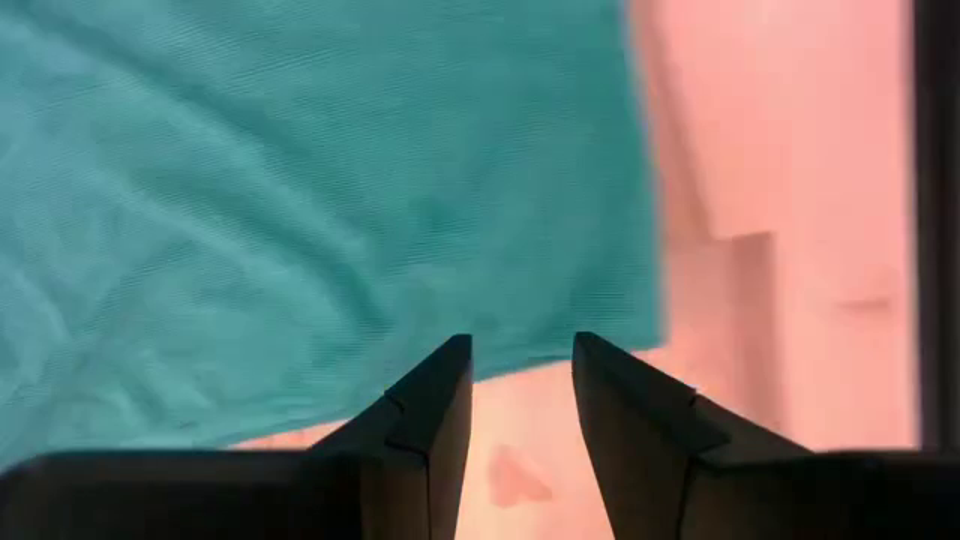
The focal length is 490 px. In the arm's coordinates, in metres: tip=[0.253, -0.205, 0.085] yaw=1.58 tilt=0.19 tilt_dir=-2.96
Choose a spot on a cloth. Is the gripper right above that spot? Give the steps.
Cloth: at (324, 182)
Where the gripper would land: (517, 286)
Gap right in the picture ~ -0.078 m
Gap up in the picture ~ 0.042 m
Picture right, in the arm's axes = (cos(yaw), sin(yaw)) = (cos(1.58), sin(1.58)) = (-0.009, 1.000)
Picture up, in the arm's axes = (-sin(yaw), cos(yaw)) = (-1.000, -0.009)
Move = gap right * picture right + gap up * picture up = -0.078 * (-0.009, 1.000) + 0.042 * (-1.000, -0.009) = (-0.041, -0.078) m
Target = tip + move = (0.253, -0.205) + (-0.041, -0.078) = (0.212, -0.283) m
Distance to move = sqrt((-0.041)**2 + (-0.078)**2) = 0.088 m
Lined up (within 0.02 m)? 0.088 >= 0.02, so no
